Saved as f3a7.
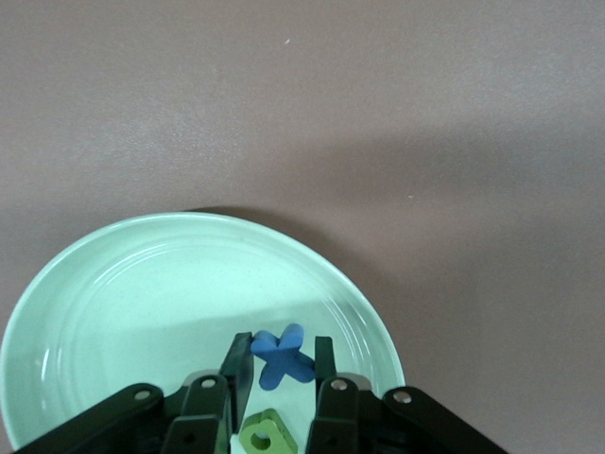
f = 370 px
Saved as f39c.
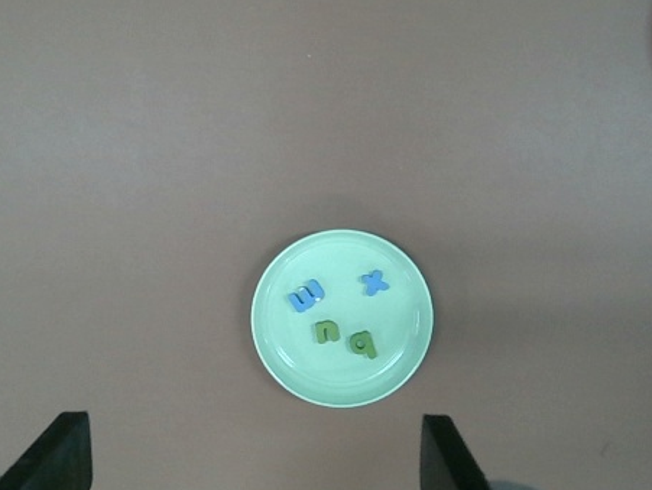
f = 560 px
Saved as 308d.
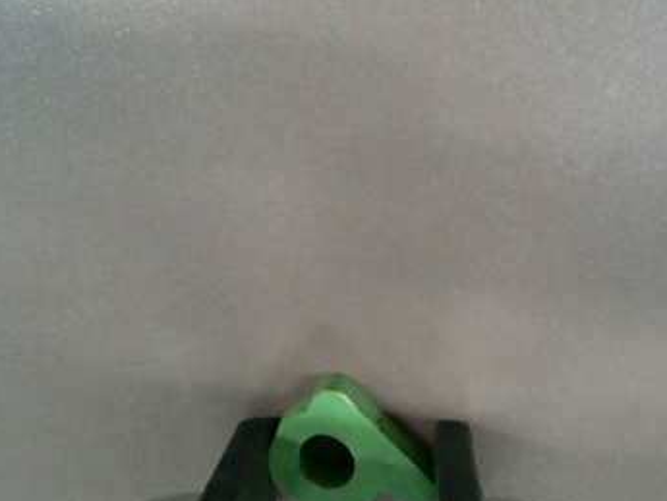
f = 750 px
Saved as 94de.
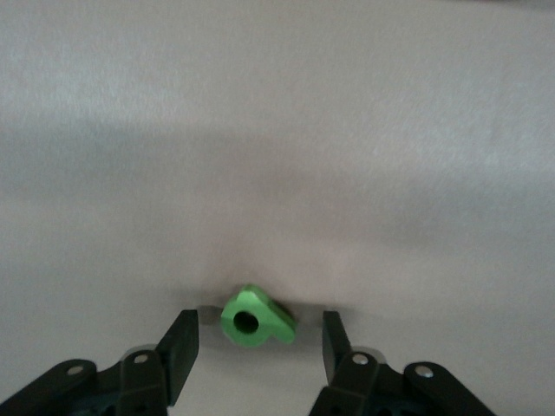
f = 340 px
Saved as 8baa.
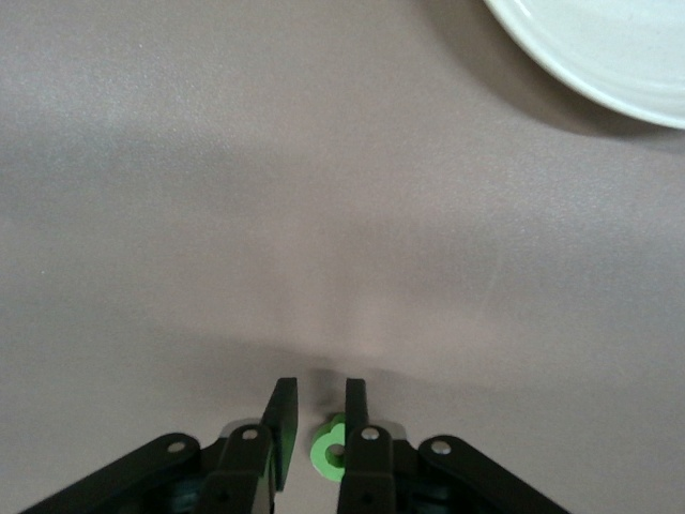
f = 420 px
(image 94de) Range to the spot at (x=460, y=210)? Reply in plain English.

The camera is 5.7 inches from the spot at (x=460, y=210).

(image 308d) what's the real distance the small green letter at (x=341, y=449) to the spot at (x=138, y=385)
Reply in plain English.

Somewhere around 1.7 inches.

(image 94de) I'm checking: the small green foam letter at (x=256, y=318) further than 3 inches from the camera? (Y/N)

Y

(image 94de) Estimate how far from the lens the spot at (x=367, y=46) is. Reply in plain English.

Roughly 5.3 inches.

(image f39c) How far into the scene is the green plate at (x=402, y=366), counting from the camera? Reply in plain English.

Somewhere near 25.2 inches.

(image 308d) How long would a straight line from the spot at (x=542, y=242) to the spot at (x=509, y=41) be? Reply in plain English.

They're about 1.5 inches apart.

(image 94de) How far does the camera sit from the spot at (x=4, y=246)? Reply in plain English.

Close to 6.0 inches.

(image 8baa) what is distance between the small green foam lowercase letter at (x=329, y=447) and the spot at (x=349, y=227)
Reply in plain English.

About 3.6 inches apart.

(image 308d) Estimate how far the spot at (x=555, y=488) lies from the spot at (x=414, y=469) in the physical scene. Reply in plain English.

Roughly 1.3 inches.

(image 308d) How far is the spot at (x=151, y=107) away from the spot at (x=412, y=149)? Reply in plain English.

Just about 2.0 inches.

